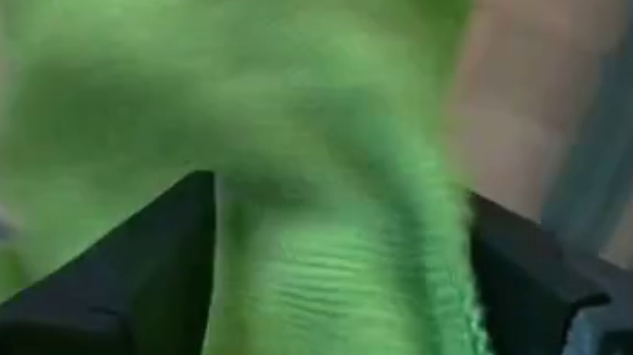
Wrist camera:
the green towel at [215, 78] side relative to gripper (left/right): Left
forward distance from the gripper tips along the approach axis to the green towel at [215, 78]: 12 millimetres
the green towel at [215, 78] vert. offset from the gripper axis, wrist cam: Up 19 millimetres
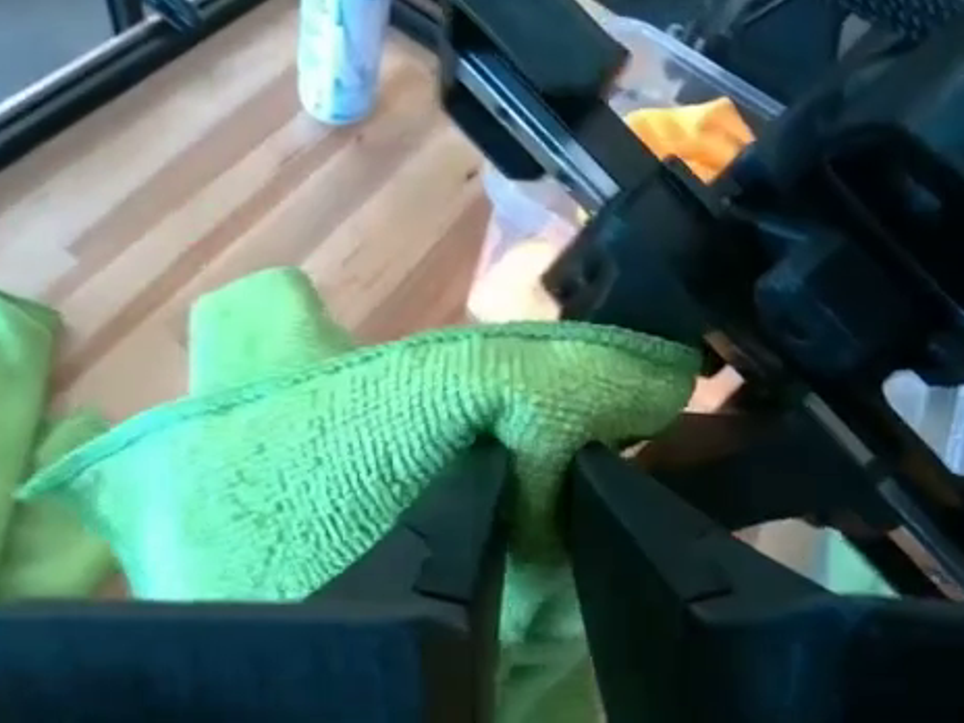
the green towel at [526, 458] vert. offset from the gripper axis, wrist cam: Up 7 millimetres
